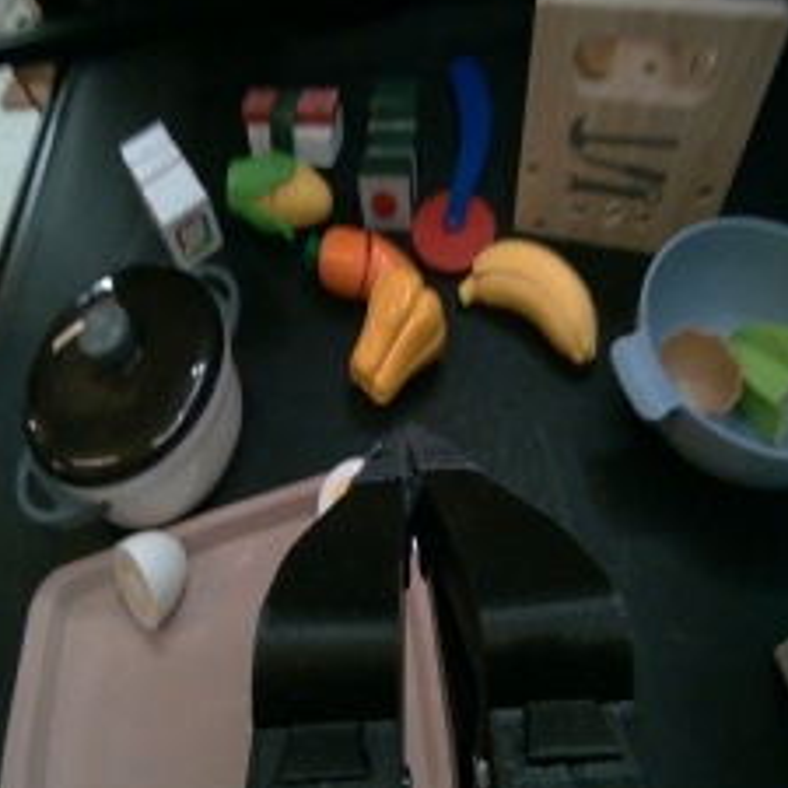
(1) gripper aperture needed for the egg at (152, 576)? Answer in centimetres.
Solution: 3.6 centimetres
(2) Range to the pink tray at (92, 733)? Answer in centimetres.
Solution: 27.1 centimetres
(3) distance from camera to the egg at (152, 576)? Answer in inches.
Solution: 10.9 inches
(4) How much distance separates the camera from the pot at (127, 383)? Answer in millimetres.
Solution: 287 millimetres
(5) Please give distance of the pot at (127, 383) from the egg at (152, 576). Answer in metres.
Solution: 0.076 metres
